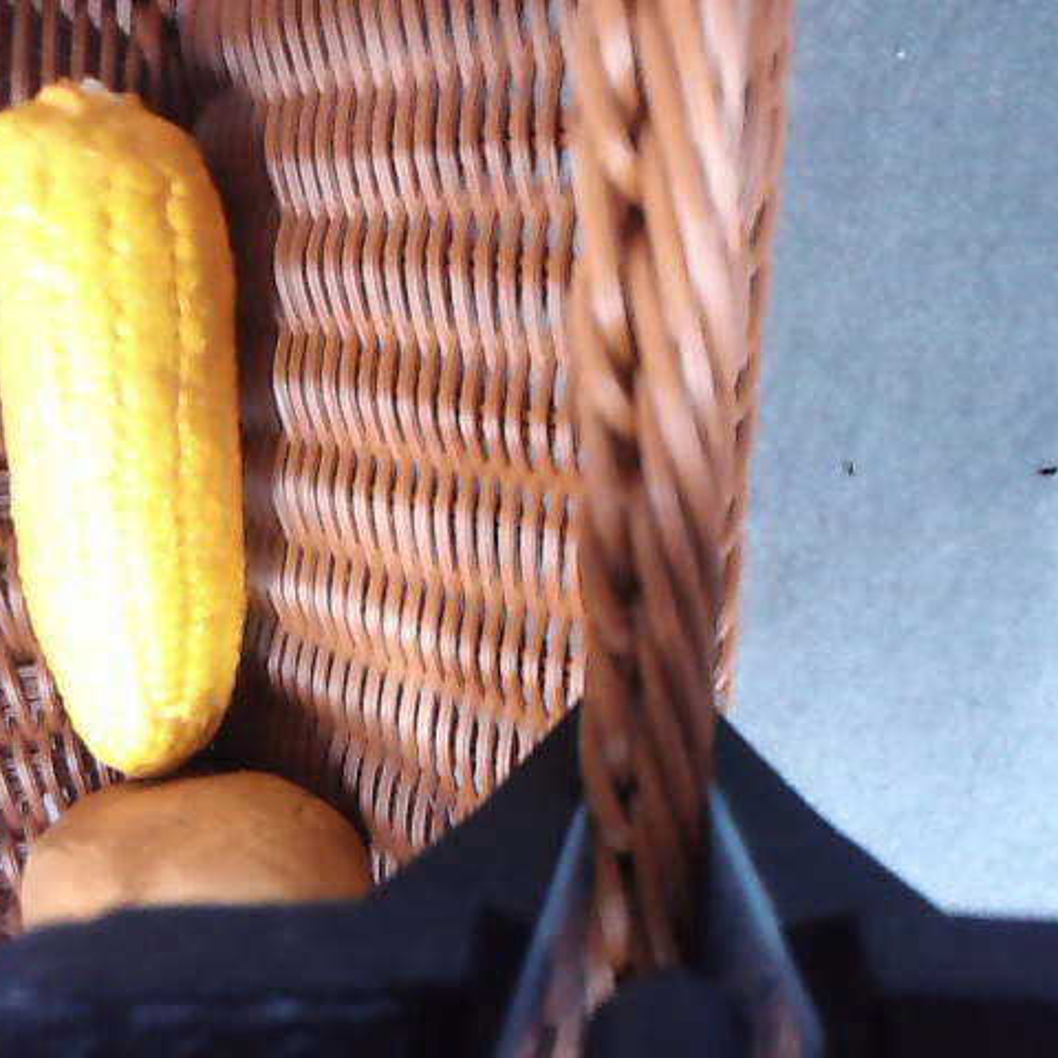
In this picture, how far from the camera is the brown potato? around 19.3 centimeters
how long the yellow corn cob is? around 13.4 centimeters
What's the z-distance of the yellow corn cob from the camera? around 18.6 centimeters
